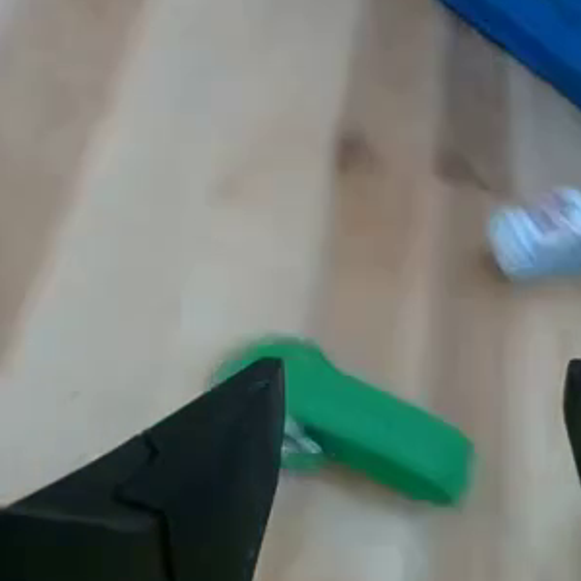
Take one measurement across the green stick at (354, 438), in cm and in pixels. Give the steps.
True size ≈ 8.3 cm
Endpoints: (223, 362), (459, 499)
Apparent size = √((459 - 223)² + (499 - 362)²) = 273 px
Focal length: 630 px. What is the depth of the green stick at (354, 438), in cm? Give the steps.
Depth = focal length · true size / apparent size = 630 · 8.3 / 273 = 19.2 cm
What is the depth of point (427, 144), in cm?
27.2
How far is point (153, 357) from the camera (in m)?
0.202
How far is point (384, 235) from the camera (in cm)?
24.7
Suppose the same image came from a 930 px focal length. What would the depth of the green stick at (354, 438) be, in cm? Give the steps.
Depth = focal length · true size / apparent size = 930 · 8.3 / 273 = 28.3 cm
